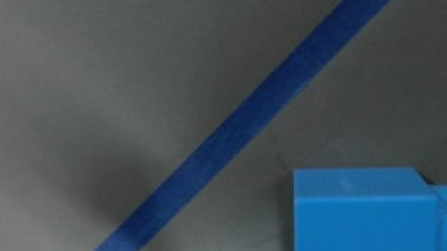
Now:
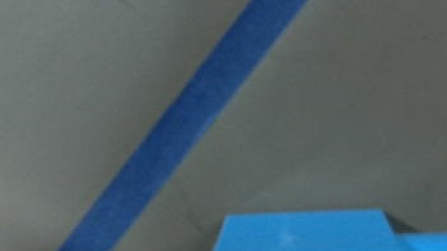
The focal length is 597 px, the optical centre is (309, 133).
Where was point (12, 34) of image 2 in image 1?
[162, 3]
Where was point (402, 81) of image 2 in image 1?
out of view
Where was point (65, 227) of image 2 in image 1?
[182, 155]
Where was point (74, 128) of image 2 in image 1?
[199, 79]
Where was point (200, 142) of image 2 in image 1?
[292, 101]
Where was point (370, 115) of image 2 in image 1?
[425, 94]
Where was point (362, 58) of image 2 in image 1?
[424, 50]
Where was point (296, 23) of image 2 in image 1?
[377, 18]
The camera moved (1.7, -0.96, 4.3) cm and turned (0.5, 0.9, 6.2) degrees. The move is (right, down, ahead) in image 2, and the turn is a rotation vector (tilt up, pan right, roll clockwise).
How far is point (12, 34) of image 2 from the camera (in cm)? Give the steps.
Match in image 1: (162, 3)
Lens distortion: small
Corrected for the turn = (162, 3) rotated by (-0.5, -0.9, -6.2) degrees = (139, 25)
Disparity in x = 139 − 12 = 127 px
Pixels from centre = 139 − 309 = -170 px
Depth = (focal length × move right − pixels from centre × move ahead) ÷ disparity = (597 × 1.7 − (-170) × 4.3) ÷ 127 = (1014.9 − (-731)) ÷ 127 = 1745.9 ÷ 127 = 13.7 cm
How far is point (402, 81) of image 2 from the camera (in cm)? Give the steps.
Match in image 1: out of view, so can't triangulate
Depth by eye ≈ 14.3 cm
